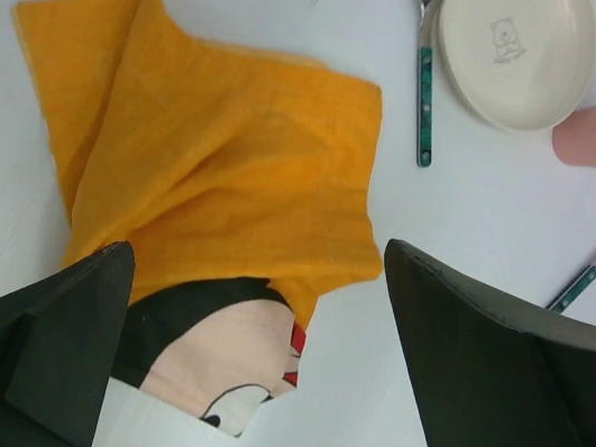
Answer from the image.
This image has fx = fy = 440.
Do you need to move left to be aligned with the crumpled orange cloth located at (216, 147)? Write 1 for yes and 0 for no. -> 1
